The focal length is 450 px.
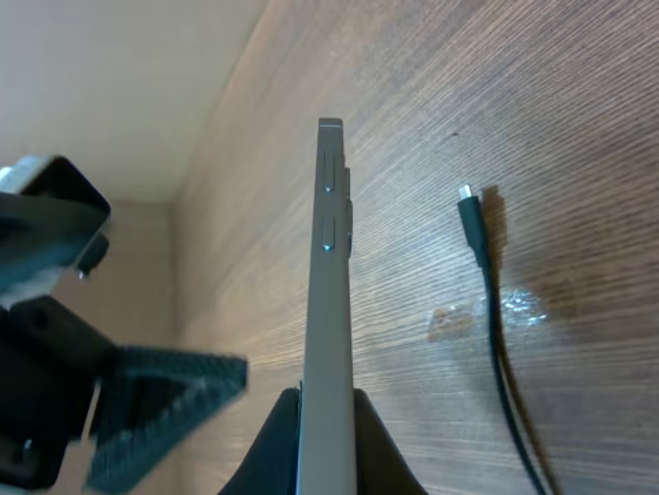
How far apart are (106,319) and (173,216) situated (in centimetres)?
23.8

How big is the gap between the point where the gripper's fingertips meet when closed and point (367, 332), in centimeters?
21.3

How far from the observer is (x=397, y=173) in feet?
0.93

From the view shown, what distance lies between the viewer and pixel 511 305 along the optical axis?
0.675 ft

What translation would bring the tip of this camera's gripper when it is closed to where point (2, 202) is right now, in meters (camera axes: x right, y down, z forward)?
(-0.092, -0.047, 0.029)

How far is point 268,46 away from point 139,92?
221 millimetres

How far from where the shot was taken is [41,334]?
184 mm

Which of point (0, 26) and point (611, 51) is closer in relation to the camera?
point (611, 51)

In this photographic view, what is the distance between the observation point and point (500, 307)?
0.21 metres

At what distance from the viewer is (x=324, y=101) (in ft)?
1.21

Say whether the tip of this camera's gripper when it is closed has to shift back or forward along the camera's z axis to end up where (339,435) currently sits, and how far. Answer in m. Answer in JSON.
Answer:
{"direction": "back", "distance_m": 0.027}

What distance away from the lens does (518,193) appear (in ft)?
0.67

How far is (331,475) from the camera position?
6.4 cm

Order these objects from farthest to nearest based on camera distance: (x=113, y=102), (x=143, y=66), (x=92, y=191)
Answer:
(x=113, y=102) > (x=143, y=66) > (x=92, y=191)

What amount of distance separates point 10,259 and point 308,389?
9.6cm

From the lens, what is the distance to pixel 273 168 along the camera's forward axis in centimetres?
46.0

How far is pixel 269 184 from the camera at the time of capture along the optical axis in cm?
46.6

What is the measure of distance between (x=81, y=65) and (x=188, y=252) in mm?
344

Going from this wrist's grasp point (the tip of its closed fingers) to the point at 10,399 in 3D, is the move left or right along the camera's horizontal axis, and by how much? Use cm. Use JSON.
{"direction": "left", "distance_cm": 12.4}

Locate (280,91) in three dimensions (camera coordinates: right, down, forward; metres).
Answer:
(-0.049, -0.157, 0.448)

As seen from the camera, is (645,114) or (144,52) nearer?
(645,114)

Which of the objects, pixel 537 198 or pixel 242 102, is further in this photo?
pixel 242 102

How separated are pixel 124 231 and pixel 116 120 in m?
0.32

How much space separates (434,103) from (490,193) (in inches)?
2.74

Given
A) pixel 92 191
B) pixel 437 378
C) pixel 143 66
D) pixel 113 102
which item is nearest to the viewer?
pixel 92 191

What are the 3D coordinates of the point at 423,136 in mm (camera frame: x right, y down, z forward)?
(55, -65, 262)

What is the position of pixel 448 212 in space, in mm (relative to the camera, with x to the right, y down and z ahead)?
(64, -19, 242)
